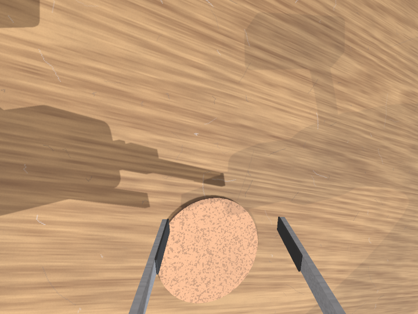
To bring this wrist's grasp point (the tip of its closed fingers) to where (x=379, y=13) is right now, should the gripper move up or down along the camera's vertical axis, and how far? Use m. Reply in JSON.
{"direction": "up", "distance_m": 0.212}

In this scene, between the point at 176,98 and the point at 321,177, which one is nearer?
the point at 176,98

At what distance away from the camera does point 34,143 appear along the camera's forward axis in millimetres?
140

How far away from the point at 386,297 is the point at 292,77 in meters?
0.320

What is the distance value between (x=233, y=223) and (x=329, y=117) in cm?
15.3

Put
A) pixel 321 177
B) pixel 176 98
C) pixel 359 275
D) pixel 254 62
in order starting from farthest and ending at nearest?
pixel 359 275, pixel 321 177, pixel 254 62, pixel 176 98

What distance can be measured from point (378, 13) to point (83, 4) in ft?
0.994

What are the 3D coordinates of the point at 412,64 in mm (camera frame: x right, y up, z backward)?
(258, 117, -263)

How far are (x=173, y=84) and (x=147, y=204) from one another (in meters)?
0.100

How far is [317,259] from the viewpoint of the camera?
0.232 m

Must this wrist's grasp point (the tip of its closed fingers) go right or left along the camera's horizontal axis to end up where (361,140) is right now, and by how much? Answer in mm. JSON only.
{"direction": "right", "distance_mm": 169}

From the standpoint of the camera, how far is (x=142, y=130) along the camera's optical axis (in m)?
0.161

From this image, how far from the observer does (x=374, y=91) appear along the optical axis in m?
0.244

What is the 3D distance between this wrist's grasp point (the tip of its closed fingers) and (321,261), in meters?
0.163

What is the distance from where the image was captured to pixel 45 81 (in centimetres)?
13.9

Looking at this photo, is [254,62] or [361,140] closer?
[254,62]

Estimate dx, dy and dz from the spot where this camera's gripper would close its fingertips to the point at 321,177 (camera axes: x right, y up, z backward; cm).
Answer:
(11.3, 2.5, -8.0)

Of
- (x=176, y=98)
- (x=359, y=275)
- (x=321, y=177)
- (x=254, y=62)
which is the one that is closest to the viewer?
(x=176, y=98)

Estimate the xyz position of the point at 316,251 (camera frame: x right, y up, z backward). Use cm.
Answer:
(12.1, -10.5, -23.1)

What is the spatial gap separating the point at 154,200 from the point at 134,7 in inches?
5.82

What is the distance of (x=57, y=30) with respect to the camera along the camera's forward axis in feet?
0.457

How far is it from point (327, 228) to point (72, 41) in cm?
29.4

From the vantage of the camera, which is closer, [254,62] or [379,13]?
[254,62]

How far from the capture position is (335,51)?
220 millimetres

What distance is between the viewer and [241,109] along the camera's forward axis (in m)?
0.188

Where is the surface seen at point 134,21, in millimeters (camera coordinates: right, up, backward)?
(-56, 101, -154)

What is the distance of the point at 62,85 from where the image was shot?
5.60 inches
